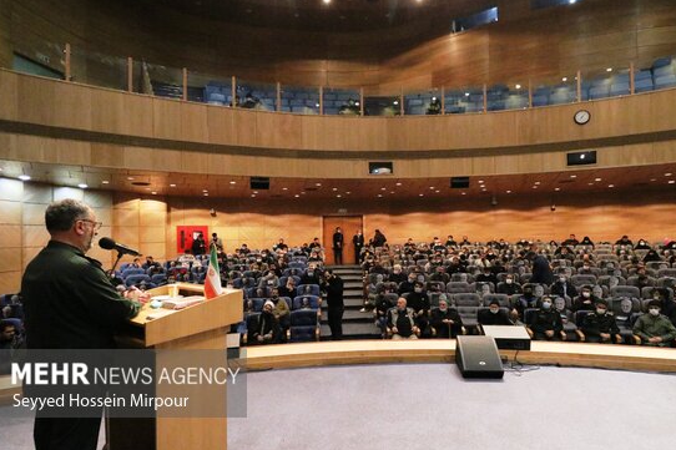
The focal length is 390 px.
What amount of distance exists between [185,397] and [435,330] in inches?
182

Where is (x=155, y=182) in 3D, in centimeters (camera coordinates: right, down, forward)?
(-504, -117, 1111)

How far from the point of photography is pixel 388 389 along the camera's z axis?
122 inches

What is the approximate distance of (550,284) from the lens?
730 cm

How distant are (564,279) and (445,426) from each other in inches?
222

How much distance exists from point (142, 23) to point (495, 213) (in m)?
14.0

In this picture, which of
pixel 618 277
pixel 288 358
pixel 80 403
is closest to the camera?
pixel 80 403

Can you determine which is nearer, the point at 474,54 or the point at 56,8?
the point at 56,8

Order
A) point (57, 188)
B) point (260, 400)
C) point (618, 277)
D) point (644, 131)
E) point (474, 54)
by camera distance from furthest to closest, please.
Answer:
point (474, 54), point (57, 188), point (644, 131), point (618, 277), point (260, 400)

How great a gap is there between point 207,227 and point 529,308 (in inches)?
447

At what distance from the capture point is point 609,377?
127 inches

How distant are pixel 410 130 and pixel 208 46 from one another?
28.7 feet

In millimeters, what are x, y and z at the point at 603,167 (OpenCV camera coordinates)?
(6794, -1467, 9697)

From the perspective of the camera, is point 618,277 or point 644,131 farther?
point 644,131

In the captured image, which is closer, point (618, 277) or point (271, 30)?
point (618, 277)

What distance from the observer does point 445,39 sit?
48.1 feet

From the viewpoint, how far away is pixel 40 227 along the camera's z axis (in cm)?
1056

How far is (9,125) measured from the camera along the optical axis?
25.7 ft

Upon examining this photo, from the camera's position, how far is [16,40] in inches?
384

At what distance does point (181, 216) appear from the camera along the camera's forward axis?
46.4 ft

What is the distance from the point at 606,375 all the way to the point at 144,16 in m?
16.1

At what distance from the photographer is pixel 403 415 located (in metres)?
2.64

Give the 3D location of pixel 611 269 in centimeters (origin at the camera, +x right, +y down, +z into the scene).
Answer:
(573, 94, 786)
